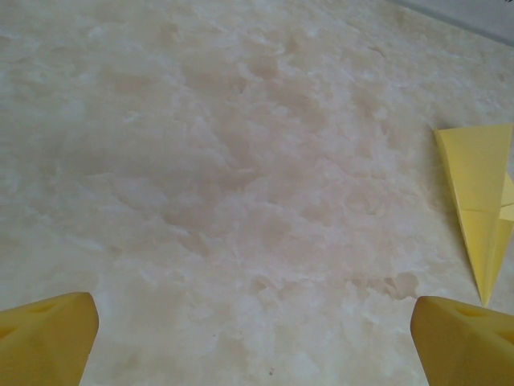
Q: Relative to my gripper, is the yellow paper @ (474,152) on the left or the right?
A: right
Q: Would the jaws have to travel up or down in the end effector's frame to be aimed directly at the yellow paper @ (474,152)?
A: down
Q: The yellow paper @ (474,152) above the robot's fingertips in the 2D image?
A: yes
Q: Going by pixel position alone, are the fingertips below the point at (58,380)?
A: no
